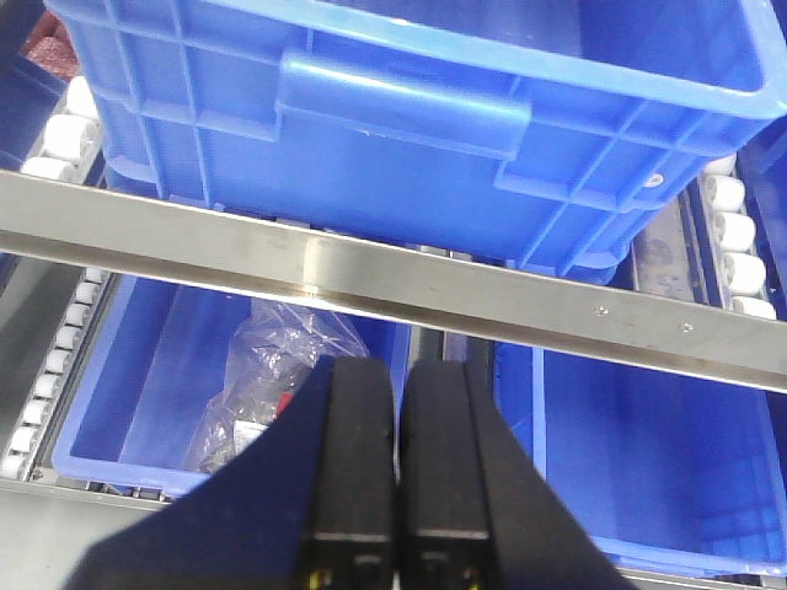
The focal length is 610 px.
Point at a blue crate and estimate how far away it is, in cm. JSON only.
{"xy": [504, 129], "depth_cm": 25.5}
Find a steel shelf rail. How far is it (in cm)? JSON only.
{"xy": [55, 221], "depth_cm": 37.6}
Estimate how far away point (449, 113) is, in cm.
25.0
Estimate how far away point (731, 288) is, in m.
0.416
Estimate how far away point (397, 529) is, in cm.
7.8
